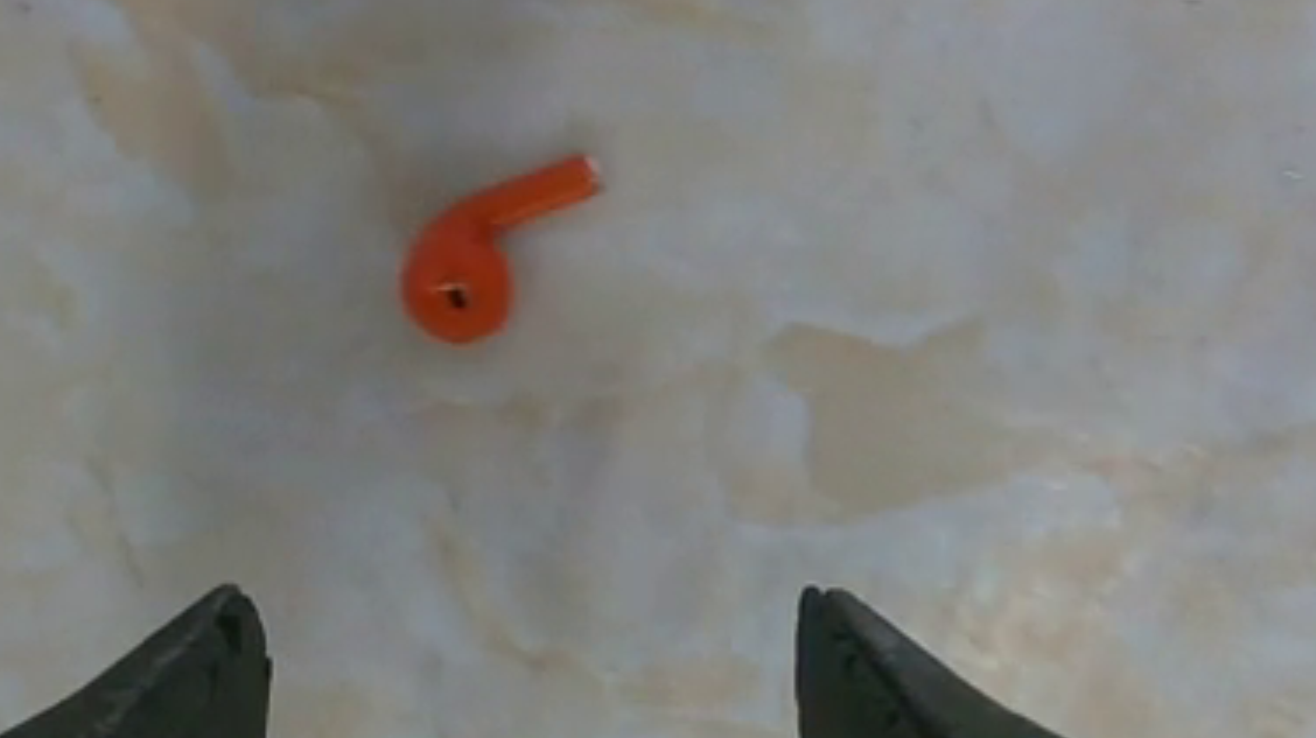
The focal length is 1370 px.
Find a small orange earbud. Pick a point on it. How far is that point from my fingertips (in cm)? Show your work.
Where the fingertips would meet: at (534, 626), depth ≈ 14.9 cm
Small orange earbud: at (456, 288), depth ≈ 18.6 cm
Forward = object depth − fingertip depth = 18.6 − 14.9 = 3.7 cm
Right of the fingertips ≈ -1.0 cm
Down from the fingertips ≈ -4.1 cm
Total distance = √(forward² + right² + down²) = √(3.7² + (-1.0)² + (-4.1)²) = 5.6 cm
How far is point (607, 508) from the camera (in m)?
0.200
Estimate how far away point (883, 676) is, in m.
0.115
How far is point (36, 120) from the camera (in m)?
0.189
